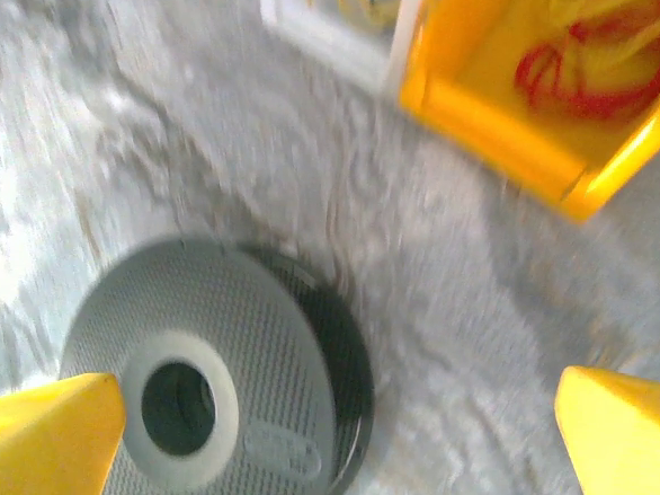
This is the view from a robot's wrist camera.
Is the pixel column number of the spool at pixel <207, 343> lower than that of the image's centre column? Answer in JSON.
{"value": "yes"}

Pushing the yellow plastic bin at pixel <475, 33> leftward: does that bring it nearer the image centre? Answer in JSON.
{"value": "yes"}

